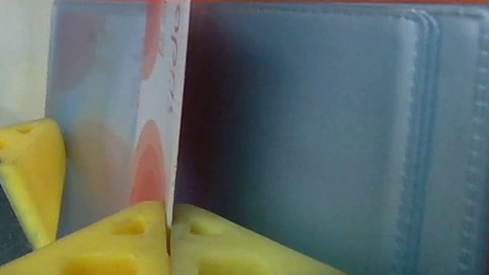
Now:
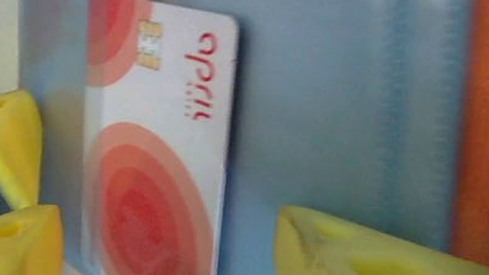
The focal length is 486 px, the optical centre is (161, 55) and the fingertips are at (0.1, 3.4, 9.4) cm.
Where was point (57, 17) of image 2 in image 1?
[89, 45]
